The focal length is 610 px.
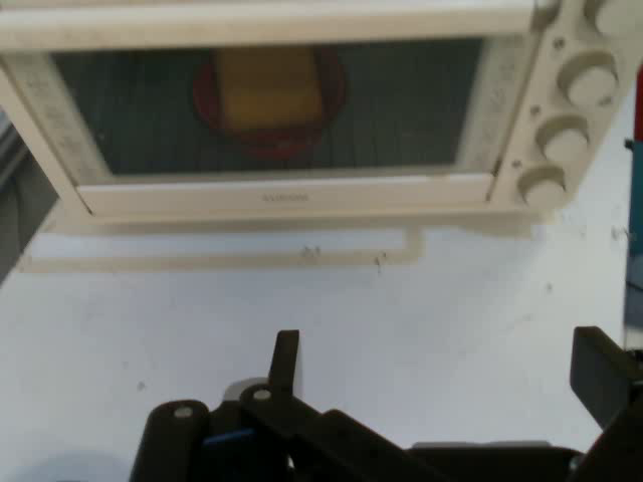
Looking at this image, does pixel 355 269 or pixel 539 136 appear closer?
pixel 539 136

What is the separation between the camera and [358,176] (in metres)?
0.579

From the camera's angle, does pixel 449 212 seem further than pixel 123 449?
Yes

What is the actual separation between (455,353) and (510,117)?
0.706 ft

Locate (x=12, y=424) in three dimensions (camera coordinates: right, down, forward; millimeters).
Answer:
(-271, 162, 537)

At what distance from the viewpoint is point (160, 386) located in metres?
0.551

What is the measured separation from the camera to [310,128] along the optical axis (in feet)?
1.747

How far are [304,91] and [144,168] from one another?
6.87 inches

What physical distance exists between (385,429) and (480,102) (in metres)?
0.286

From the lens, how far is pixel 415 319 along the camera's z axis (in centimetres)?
57.9

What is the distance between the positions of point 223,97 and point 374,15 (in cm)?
18.2

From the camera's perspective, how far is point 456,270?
1.997 ft

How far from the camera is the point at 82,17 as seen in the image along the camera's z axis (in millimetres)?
365

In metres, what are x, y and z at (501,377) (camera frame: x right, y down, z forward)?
(0.160, 0.122, 0.545)

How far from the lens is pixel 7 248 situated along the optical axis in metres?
0.719

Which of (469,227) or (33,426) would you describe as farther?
(469,227)

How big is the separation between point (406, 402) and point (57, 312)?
34.5 centimetres

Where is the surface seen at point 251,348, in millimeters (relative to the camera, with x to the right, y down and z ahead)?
(-66, 102, 568)

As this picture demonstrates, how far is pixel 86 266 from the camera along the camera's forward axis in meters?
0.627

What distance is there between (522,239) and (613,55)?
223mm

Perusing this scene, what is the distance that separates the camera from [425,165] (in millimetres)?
565
